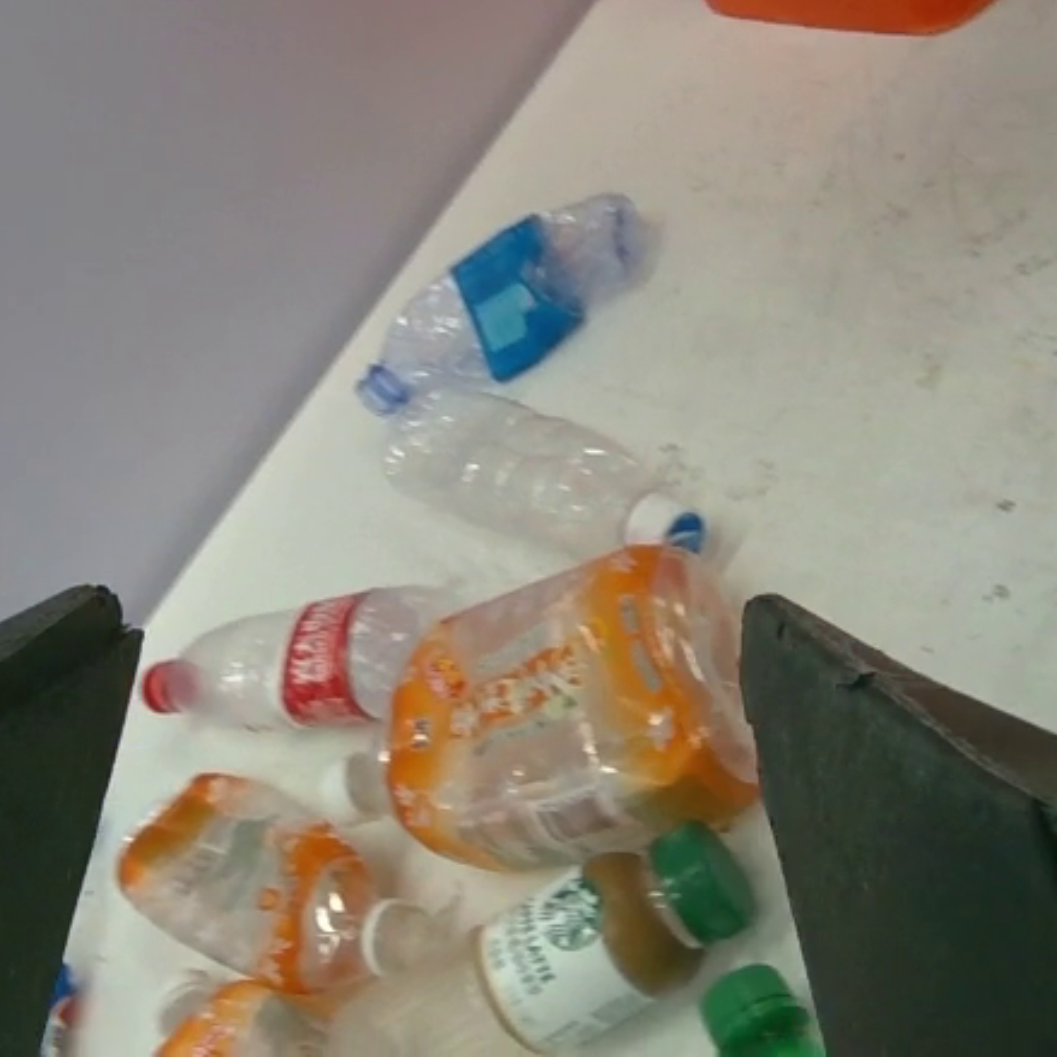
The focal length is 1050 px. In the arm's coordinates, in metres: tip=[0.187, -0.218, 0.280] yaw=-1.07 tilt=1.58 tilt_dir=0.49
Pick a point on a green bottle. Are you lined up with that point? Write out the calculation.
Green bottle: pixel (750, 995)
Spot straight below the gripper: (982, 1012)
Error right in the picture ≈ -0.058 m
Error up in the picture ≈ 0.006 m
Picture right, in the arm's axes = (cos(yaw), sin(yaw)) = (cos(-1.07), sin(-1.07)) = (0.480, -0.877)
Picture up, in the arm's axes = (-sin(yaw), cos(yaw)) = (0.877, 0.480)
Move = error right × picture right + error up × picture up = -0.058 × (0.480, -0.877) + 0.006 × (0.877, 0.480) = (-0.023, 0.054) m
New position = tip + move = (0.187, -0.218) + (-0.023, 0.054) = (0.164, -0.164) m
Distance to move = √((-0.023)² + 0.054²) = 0.059 m
Lined up (within 0.02 m)? 0.059 ≥ 0.02, so no
